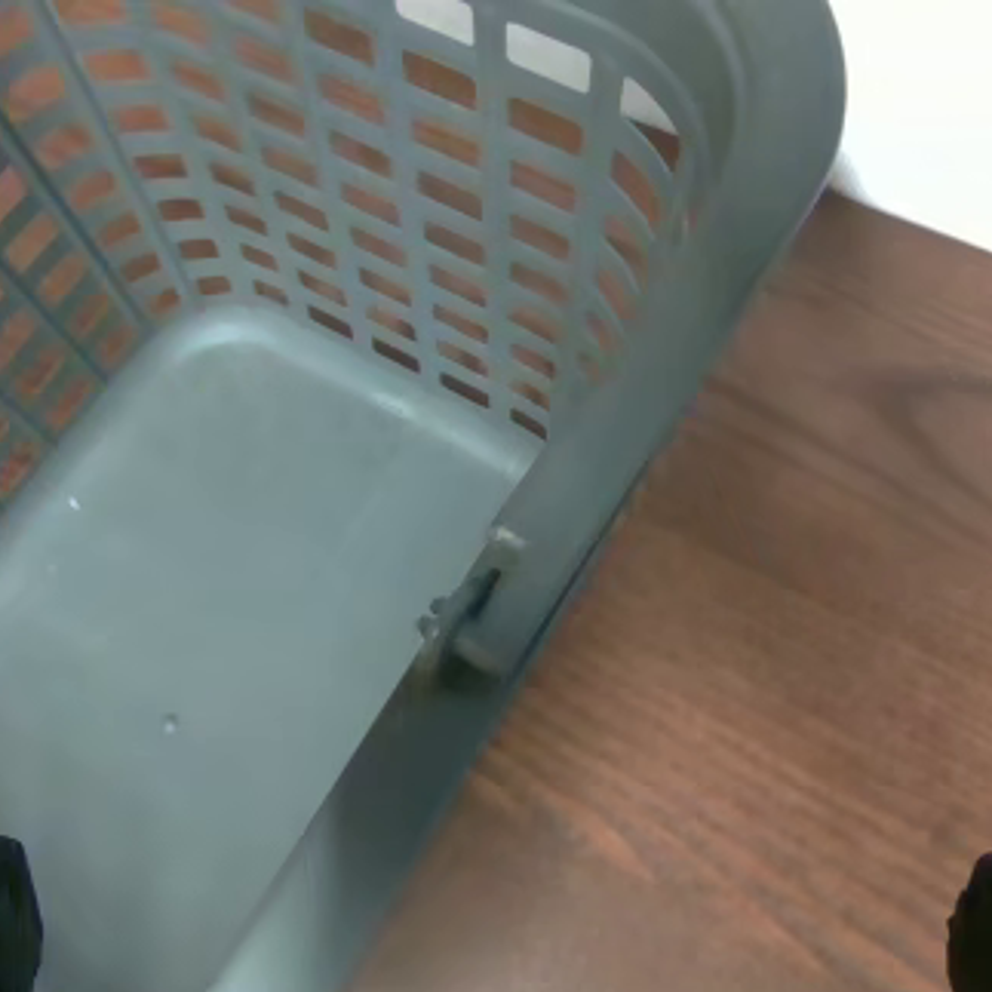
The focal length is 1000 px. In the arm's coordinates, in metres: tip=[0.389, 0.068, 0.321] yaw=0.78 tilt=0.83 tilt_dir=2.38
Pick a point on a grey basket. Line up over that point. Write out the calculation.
Grey basket: at (216, 296)
Going straight down, the gripper lands at: (527, 933)
Gap right in the image ~ -0.144 m
Gap up in the image ~ 0.272 m
Image right, in the arm's axes = (cos(yaw), sin(yaw)) = (cos(0.78), sin(0.78)) = (0.711, 0.703)
Image up, in the arm's axes = (-sin(yaw), cos(yaw)) = (-0.703, 0.711)
Move = gap right * image right + gap up * image up = -0.144 * (0.711, 0.703) + 0.272 * (-0.703, 0.711) = (-0.294, 0.092) m
Target = tip + move = (0.389, 0.068) + (-0.294, 0.092) = (0.095, 0.160) m
Distance to move = sqrt((-0.294)**2 + 0.092**2) = 0.308 m
Lined up already (within 0.02 m)? 0.308 >= 0.02, so no
